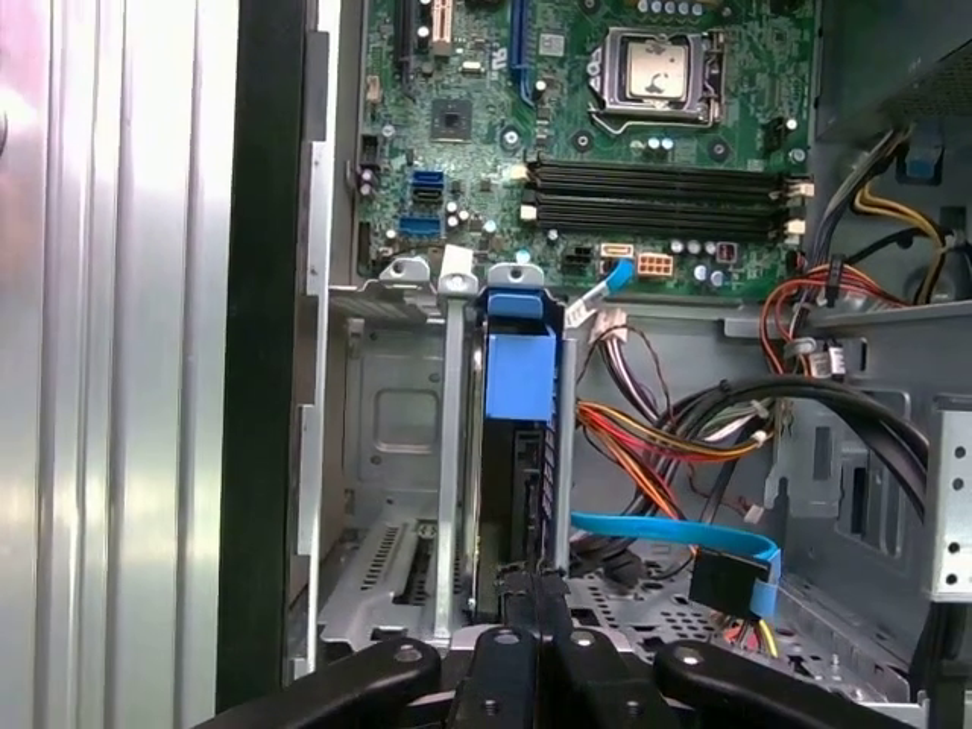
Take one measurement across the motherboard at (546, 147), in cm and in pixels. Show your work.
Real size: about 24.3 cm
Edges: (361, 145), (807, 150)
Apparent size = sqrt((807 - 361)^2 + (150 - 145)^2) = 446 px
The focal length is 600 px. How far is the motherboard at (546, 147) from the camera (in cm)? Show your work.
Depth = focal length * real size / apparent size = 600 * 24.3 / 446 = 32.7 cm
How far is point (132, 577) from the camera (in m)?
0.344
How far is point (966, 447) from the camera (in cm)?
18.7
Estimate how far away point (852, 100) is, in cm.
30.9
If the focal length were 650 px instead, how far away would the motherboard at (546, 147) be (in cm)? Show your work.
Depth = focal length * real size / apparent size = 650 * 24.3 / 446 = 35.4 cm
